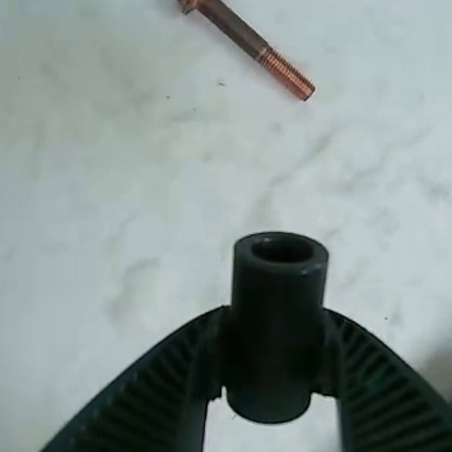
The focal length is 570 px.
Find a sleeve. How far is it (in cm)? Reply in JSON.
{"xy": [280, 270], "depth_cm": 11.7}
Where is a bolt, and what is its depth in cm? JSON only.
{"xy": [242, 33], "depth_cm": 26.1}
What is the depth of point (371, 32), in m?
0.289
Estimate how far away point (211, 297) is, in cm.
25.5
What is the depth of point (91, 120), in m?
0.248
